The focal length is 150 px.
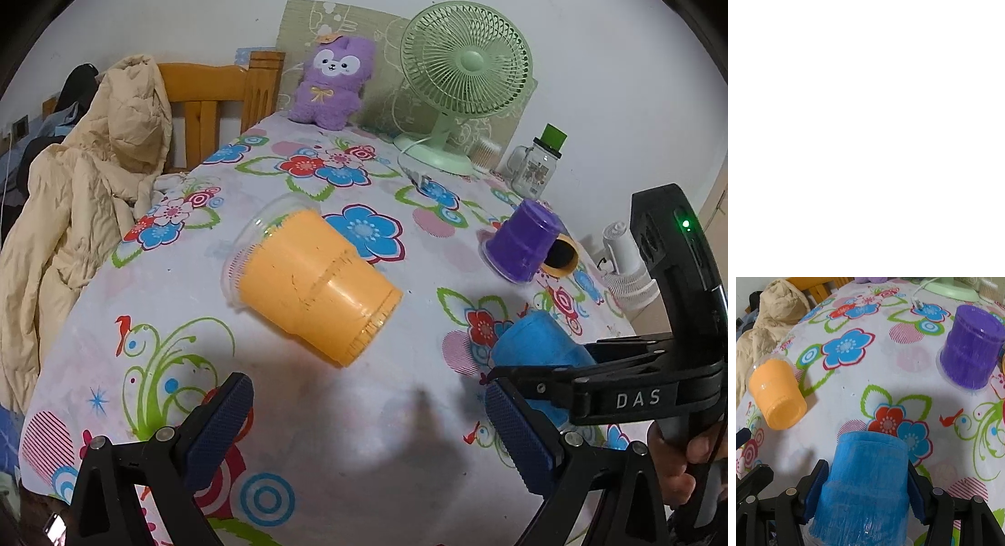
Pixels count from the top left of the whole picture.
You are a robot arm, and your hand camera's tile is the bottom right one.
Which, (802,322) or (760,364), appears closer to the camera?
(760,364)

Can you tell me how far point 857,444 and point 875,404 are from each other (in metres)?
0.080

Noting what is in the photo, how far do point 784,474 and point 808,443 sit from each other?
5.5cm

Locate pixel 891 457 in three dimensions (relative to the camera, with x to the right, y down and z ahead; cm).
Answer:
(1.3, 2.7, 8.2)

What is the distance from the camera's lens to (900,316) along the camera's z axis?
0.220 m

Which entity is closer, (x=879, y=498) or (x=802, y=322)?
(x=879, y=498)

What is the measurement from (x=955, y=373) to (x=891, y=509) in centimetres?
14.0

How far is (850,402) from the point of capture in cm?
16.6

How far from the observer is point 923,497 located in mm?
67

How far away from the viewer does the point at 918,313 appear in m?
0.216

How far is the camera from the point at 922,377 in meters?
0.160

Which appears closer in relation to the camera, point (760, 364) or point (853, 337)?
point (760, 364)

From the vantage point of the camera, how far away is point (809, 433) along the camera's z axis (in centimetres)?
16.2

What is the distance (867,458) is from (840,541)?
49 millimetres

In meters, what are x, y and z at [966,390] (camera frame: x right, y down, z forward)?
(0.111, -0.027, 0.142)

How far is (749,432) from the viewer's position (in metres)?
0.149

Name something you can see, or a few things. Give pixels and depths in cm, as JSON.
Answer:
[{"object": "blue cup", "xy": [865, 491], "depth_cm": 6.8}, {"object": "purple cup", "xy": [972, 349], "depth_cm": 9.7}]

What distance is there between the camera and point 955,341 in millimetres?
112
